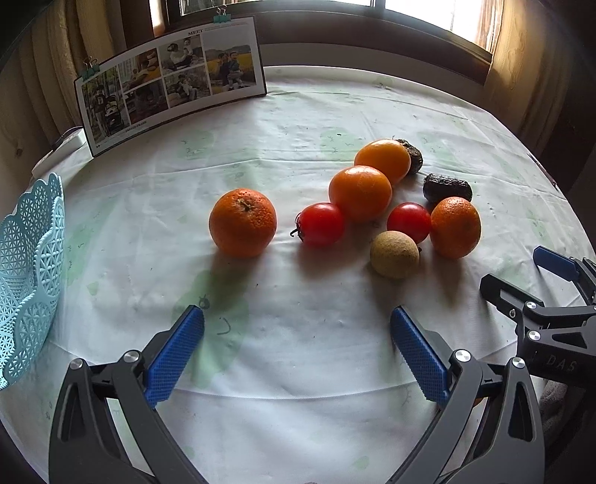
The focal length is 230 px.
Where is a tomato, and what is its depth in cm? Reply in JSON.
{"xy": [321, 224], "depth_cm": 12.5}
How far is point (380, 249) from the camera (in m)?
0.116
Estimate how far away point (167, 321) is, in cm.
10.9
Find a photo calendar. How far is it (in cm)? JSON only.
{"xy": [168, 80], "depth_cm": 22.4}
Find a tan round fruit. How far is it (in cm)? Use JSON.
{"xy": [394, 254], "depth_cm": 11.1}
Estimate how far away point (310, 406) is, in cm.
8.8
